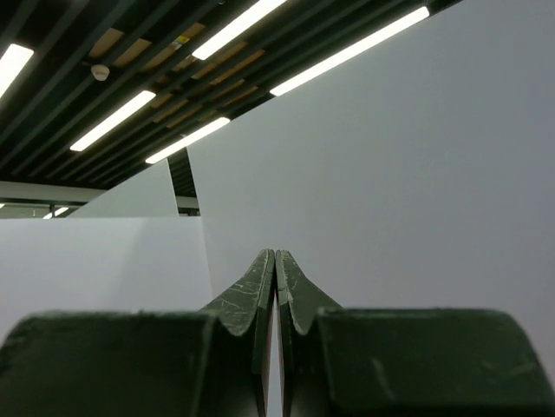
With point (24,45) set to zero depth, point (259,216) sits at -1.009 meters.
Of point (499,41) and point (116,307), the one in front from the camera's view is point (499,41).
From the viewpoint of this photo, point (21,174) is 3.369 meters away.
